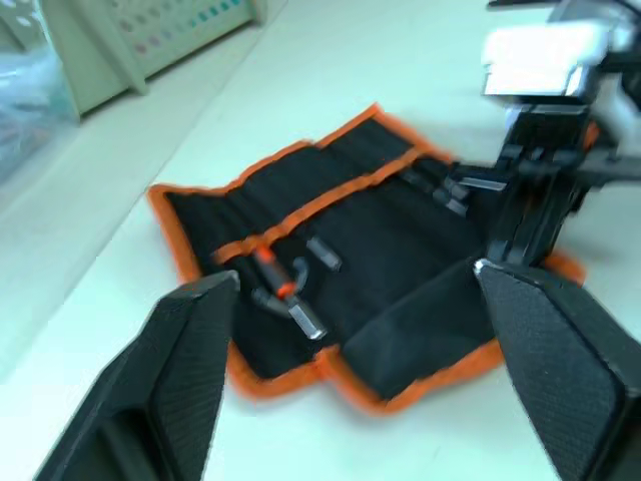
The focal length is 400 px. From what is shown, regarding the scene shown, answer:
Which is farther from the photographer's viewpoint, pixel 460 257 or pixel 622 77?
pixel 460 257

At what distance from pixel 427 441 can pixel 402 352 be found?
0.040m

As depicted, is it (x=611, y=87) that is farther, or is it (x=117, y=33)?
(x=117, y=33)

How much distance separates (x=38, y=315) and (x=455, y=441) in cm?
23.1

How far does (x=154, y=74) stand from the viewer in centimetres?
44.6

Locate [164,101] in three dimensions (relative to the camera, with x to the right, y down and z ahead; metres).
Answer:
(-0.160, -0.141, 0.402)

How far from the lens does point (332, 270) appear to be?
23.5 centimetres

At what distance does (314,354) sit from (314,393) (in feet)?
0.076

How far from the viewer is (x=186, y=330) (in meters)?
0.069

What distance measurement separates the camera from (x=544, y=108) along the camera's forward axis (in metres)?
0.179

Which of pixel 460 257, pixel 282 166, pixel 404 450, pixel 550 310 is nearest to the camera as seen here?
pixel 550 310

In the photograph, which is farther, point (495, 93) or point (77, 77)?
point (77, 77)

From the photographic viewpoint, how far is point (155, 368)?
0.199ft

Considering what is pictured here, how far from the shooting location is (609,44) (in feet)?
0.516

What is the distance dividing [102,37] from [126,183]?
0.497ft

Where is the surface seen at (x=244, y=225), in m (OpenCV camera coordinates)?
(-0.050, -0.009, 0.263)

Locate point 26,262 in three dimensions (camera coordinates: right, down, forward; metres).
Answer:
(-0.194, 0.015, 0.257)

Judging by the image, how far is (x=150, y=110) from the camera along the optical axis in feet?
1.284

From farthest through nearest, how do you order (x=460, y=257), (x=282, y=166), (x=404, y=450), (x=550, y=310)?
(x=282, y=166) → (x=460, y=257) → (x=404, y=450) → (x=550, y=310)

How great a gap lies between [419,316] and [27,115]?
345 millimetres

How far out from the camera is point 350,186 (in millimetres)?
278

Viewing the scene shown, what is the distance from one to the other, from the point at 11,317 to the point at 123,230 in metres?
0.079

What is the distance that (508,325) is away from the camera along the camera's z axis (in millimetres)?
88
